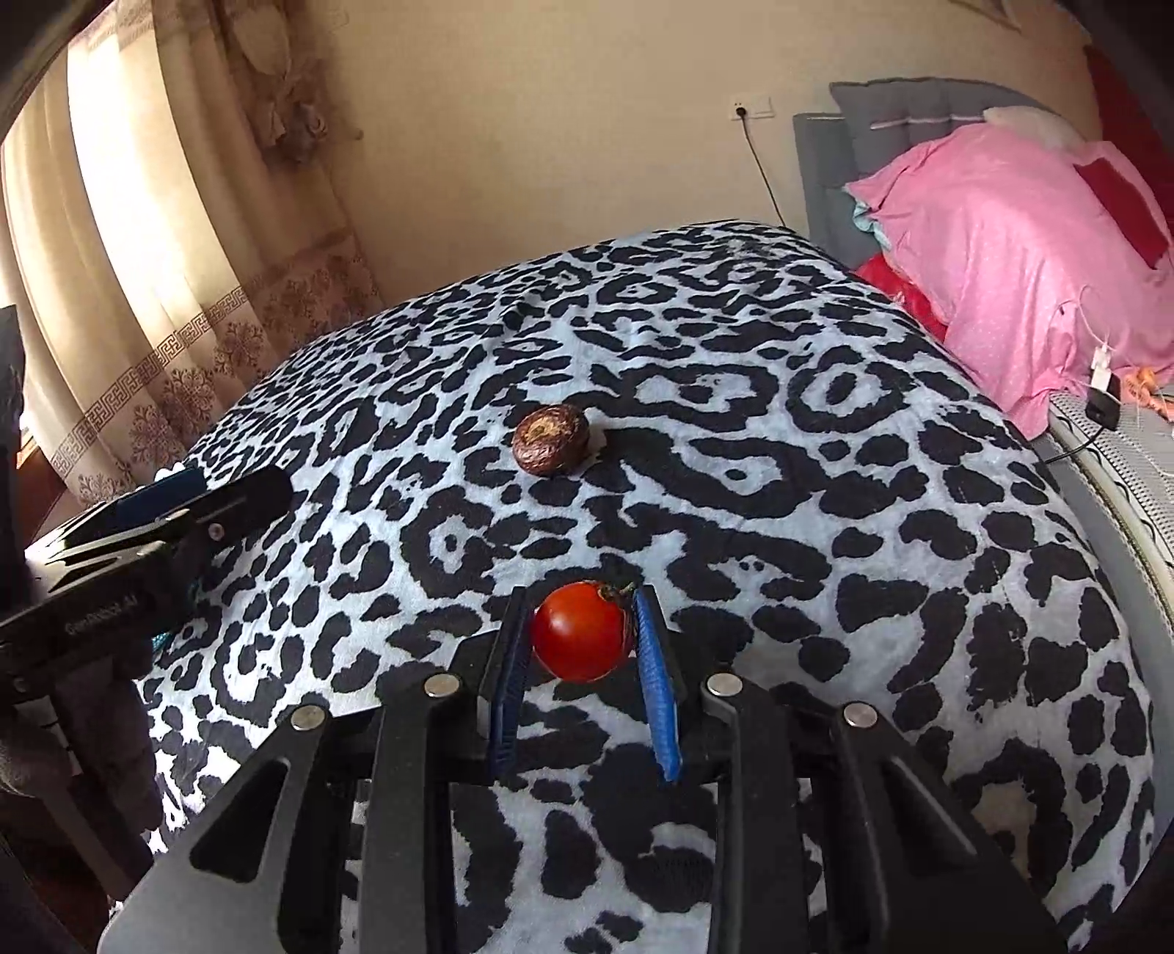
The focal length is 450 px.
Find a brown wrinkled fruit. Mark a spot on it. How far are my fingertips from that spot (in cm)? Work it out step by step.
Where the fingertips would meet: pixel (586, 609), depth: about 12.9 cm
Brown wrinkled fruit: pixel (548, 445), depth: about 21.6 cm
Forward = object depth - fingertip depth = 21.6 - 12.9 = 8.7 cm
Right of the fingertips: about -1.8 cm
Down from the fingertips: about -5.5 cm
Distance = sqrt(forward^2 + right^2 + down^2) = sqrt(8.7^2 + (-1.8)^2 + (-5.5)^2) = 10.4 cm
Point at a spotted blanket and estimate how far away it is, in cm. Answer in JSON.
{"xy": [825, 505], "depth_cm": 17.0}
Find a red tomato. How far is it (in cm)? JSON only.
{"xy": [580, 627], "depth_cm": 10.6}
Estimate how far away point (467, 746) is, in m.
0.064
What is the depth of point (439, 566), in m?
0.208
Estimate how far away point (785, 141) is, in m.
1.170
